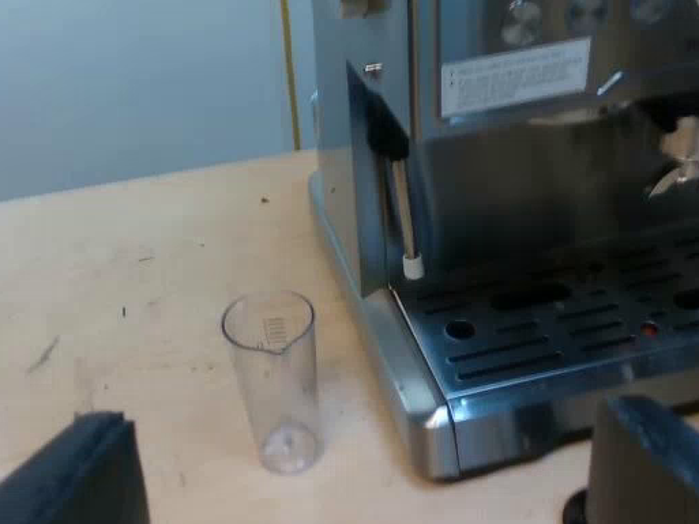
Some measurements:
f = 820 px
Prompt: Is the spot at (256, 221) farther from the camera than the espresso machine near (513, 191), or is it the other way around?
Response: Farther: the spot at (256, 221)

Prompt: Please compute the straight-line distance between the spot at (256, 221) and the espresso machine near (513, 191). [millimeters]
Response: The distance is about 269 mm.

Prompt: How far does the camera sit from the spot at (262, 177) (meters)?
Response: 0.791 m, roughly.

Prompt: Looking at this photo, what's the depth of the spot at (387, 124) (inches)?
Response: Looks like 18.7 in.

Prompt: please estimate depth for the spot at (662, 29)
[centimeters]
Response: The depth is 37.4 cm.

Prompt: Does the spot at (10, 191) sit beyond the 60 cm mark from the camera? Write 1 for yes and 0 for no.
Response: 1

